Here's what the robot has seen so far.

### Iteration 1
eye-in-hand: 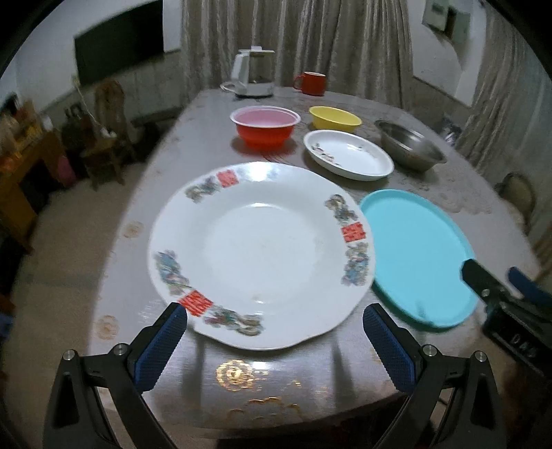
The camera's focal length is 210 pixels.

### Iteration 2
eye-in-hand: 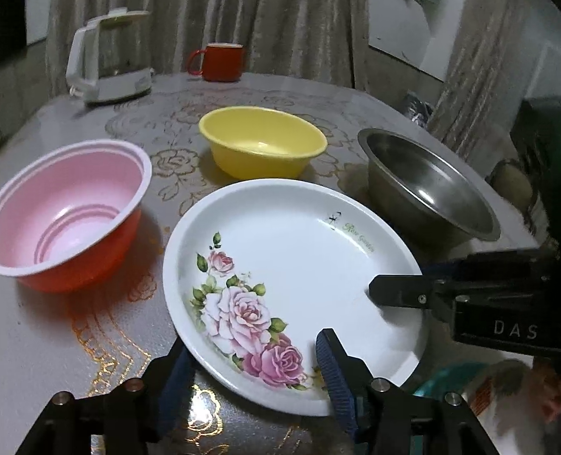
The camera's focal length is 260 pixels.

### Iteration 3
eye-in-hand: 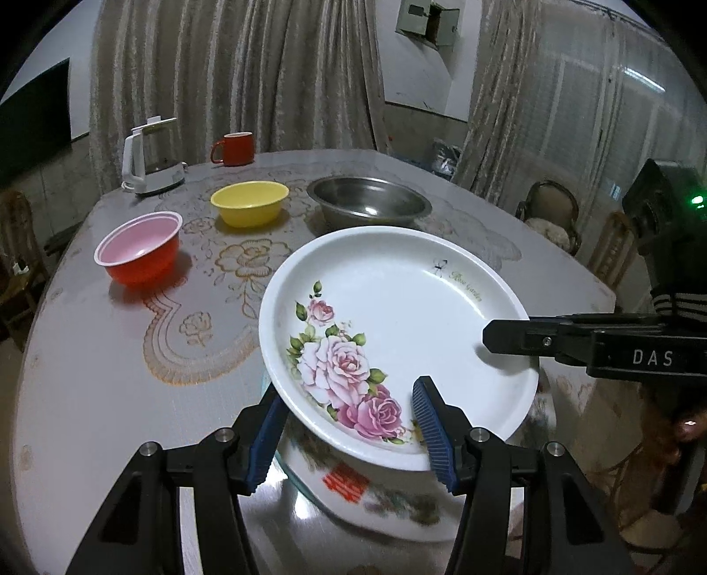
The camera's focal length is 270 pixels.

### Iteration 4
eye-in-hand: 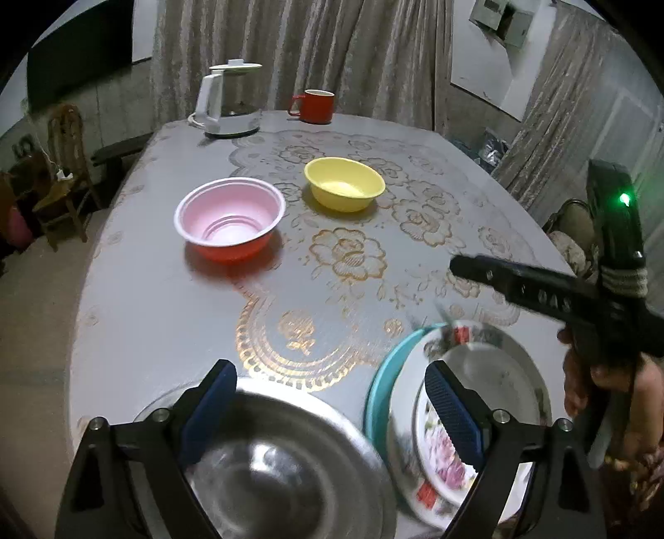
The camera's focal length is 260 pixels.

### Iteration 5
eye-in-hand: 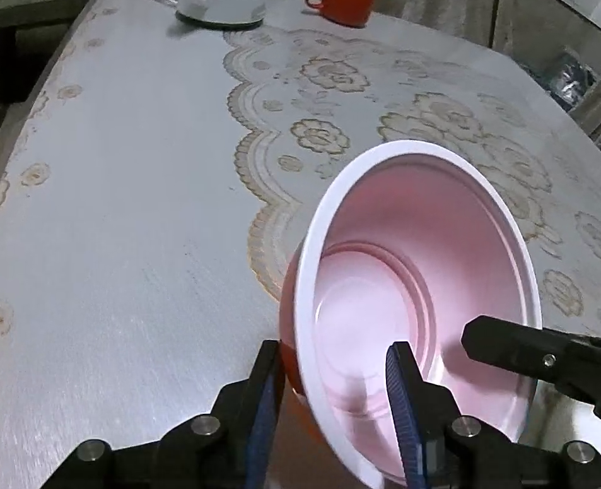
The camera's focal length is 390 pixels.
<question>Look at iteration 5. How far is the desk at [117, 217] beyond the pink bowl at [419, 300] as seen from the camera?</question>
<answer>about 8 centimeters</answer>
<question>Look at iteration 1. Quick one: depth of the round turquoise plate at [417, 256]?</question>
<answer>about 21 centimeters</answer>
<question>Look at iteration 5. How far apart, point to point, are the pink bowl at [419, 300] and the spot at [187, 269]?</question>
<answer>about 14 centimeters</answer>
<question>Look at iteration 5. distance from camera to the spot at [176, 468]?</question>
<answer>about 6 centimeters</answer>
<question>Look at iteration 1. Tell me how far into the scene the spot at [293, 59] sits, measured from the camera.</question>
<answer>about 132 centimeters</answer>
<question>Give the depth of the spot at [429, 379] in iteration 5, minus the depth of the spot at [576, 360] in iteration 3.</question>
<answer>7 centimeters</answer>
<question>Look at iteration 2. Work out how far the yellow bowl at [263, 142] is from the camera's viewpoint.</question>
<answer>about 28 centimeters</answer>
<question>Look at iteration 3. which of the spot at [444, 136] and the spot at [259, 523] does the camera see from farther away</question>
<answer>the spot at [444, 136]</answer>
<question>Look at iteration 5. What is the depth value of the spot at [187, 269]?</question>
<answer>about 24 centimeters</answer>
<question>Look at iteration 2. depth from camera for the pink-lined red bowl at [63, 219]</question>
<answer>about 14 centimeters</answer>
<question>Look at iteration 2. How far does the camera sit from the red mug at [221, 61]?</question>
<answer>about 46 centimeters</answer>
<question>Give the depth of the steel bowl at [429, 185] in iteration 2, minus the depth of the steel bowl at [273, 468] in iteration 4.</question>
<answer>13 centimeters</answer>
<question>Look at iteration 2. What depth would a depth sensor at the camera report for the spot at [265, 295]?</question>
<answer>about 14 centimeters</answer>
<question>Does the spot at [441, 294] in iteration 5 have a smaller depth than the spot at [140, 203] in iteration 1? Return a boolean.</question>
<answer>true</answer>
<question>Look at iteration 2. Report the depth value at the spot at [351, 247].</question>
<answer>about 18 centimeters</answer>
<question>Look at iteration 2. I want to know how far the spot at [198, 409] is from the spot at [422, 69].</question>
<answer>about 314 centimeters</answer>
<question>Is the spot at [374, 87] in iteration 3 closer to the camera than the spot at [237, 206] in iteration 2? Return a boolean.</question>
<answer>false</answer>
